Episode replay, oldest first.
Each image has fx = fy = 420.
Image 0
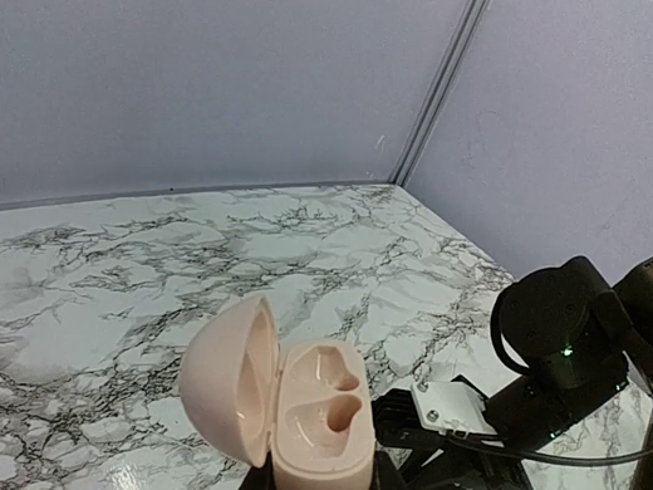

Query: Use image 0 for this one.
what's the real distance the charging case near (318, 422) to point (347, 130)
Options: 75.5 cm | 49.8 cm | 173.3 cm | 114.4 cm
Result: 75.5 cm
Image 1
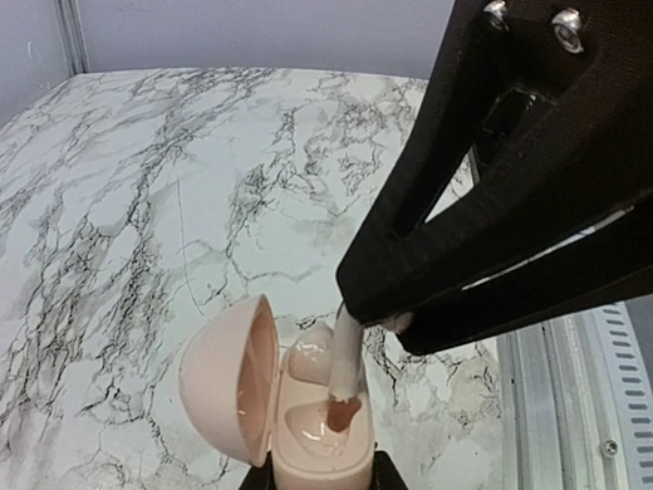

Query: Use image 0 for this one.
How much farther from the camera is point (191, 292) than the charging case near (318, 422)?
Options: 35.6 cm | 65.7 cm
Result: 35.6 cm
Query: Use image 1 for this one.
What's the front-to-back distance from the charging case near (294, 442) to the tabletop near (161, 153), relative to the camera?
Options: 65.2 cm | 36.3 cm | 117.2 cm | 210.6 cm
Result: 36.3 cm
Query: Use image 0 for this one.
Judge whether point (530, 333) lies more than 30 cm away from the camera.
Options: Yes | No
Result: No
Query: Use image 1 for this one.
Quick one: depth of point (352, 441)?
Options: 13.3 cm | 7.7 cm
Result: 7.7 cm
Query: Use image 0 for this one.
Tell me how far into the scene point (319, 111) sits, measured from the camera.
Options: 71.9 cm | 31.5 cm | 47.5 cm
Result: 71.9 cm
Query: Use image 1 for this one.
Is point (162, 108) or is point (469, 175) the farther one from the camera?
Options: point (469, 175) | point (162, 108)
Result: point (162, 108)
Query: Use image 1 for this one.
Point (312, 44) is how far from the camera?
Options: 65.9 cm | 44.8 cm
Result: 65.9 cm
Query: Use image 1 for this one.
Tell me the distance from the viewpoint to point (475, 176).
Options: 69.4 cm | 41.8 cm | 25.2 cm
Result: 41.8 cm
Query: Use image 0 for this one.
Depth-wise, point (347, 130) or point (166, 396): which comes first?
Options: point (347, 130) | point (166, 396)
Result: point (166, 396)
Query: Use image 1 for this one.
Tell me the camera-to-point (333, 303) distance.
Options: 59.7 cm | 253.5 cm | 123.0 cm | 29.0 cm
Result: 29.0 cm
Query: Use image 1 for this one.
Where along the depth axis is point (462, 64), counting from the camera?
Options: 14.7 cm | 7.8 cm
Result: 7.8 cm
